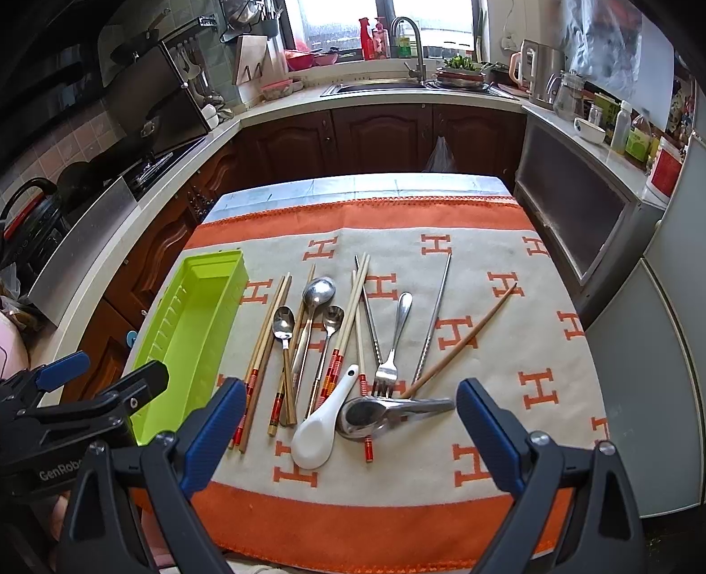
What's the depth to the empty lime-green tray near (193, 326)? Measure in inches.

13.6 inches.

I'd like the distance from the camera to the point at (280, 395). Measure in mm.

266 millimeters.

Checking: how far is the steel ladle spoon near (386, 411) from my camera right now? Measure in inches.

9.0 inches.

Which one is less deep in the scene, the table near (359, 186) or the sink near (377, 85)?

The table.

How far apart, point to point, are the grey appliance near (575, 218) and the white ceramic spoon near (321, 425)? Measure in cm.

82.5 centimeters.

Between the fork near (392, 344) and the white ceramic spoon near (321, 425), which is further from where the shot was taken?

The fork.

